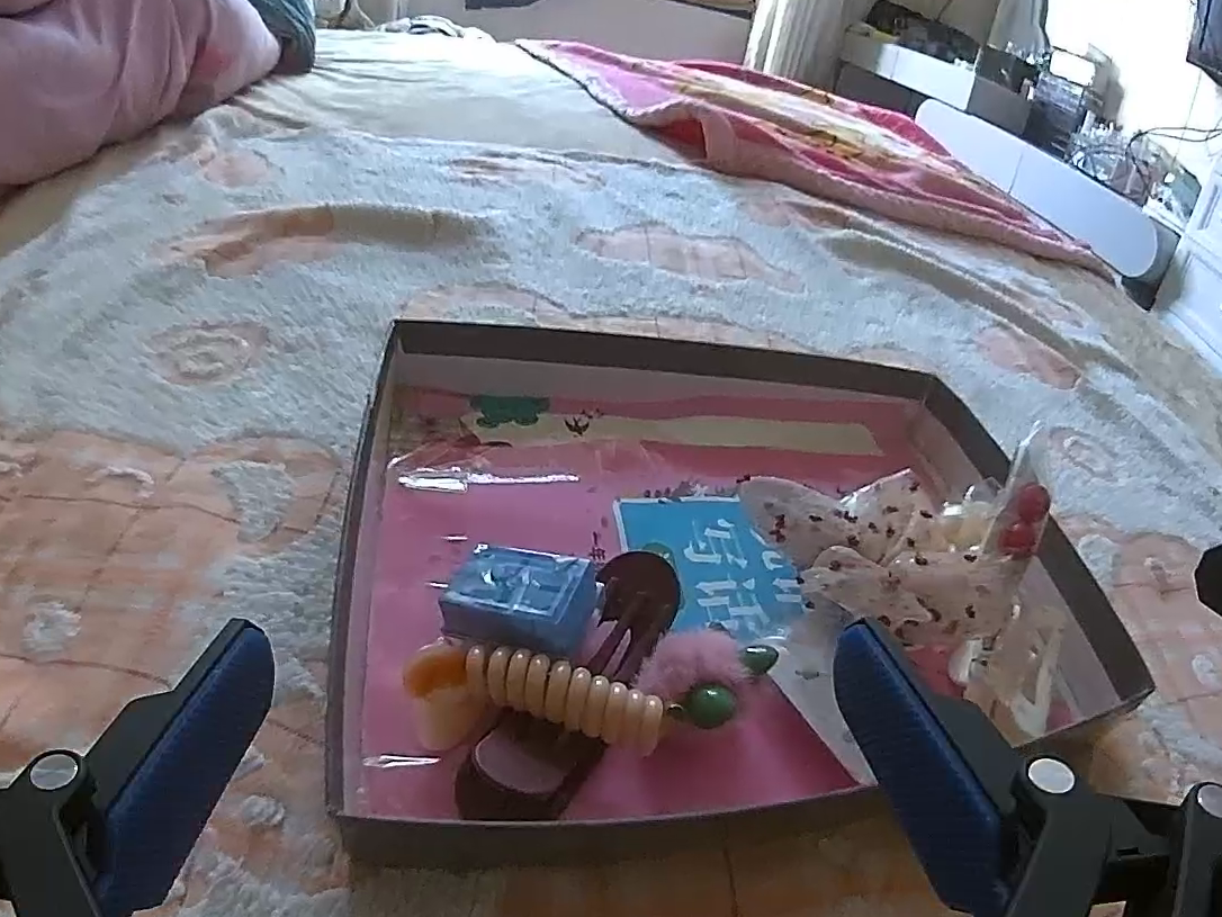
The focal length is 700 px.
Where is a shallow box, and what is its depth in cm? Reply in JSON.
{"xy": [503, 435], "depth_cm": 30.9}
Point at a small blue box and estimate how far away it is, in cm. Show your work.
Pixel: (509, 598)
Edges: (447, 587), (595, 610)
Span in the image = sqrt((595 - 447)^2 + (610 - 587)^2) = 150 px
Real span ≈ 4.6 cm
Distance from the camera = focal length * real span / span in the image = 700 * 4.6 / 150 = 21.5 cm
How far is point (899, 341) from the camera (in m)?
0.47
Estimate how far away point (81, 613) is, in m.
0.20
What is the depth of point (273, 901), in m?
0.14
